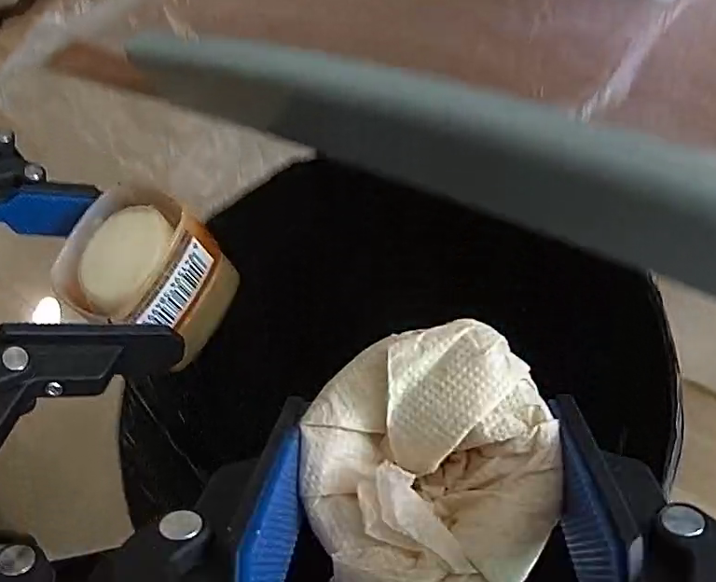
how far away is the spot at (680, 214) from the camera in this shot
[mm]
98
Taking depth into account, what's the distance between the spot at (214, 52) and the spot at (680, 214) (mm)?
143
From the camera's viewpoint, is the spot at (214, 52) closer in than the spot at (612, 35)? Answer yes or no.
no
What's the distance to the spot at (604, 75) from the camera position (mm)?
134
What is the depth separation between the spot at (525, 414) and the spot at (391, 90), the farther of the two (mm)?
26
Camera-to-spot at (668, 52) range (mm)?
131
